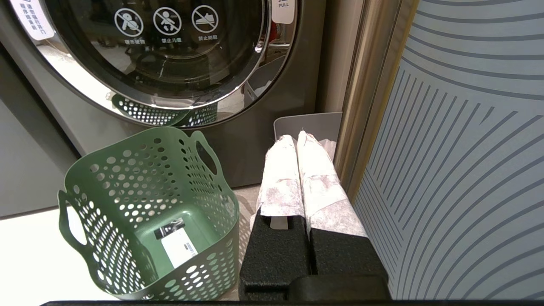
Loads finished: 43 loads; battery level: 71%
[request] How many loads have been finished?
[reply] 43 loads have been finished.
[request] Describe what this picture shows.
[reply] A two-fingered gripper with wrapped fingertips reaches down beside a basket with holes in it, in front of a front-loading machine with a round glass door.
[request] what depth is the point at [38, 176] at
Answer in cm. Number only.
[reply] 78.0
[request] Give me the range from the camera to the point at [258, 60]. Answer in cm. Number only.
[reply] 63.1
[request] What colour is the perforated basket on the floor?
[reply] The basket is green.
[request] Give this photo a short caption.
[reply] Gripper beside a laundry basket and machine
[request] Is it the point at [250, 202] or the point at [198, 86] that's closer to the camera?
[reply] point at [198, 86]
